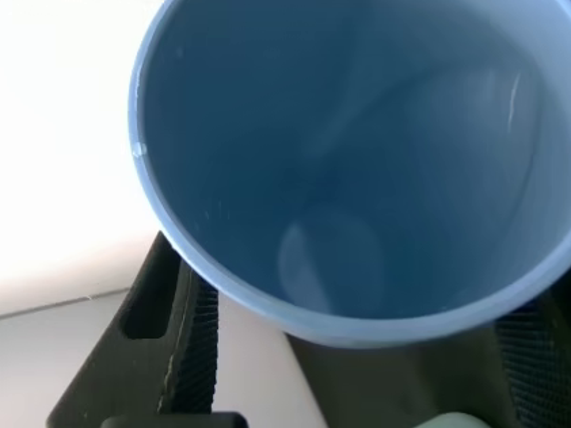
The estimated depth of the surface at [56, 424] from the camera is 6.9 cm.
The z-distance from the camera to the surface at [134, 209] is 52.4 cm.
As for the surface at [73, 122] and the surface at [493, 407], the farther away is the surface at [73, 122].
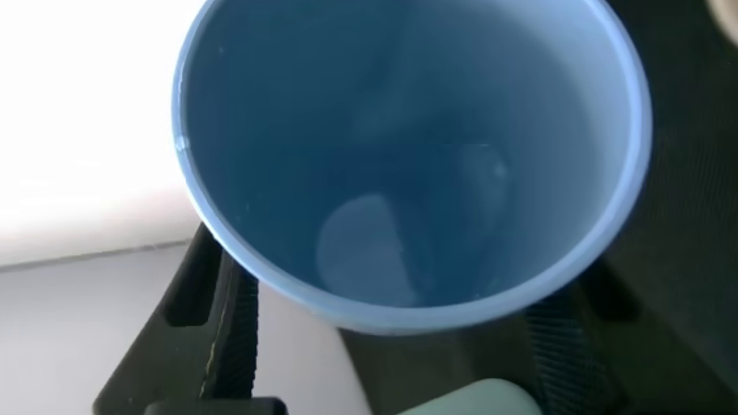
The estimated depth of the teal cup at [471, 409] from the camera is 28.4 cm.
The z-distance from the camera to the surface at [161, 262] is 55.4 cm.
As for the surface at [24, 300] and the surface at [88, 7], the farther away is the surface at [24, 300].
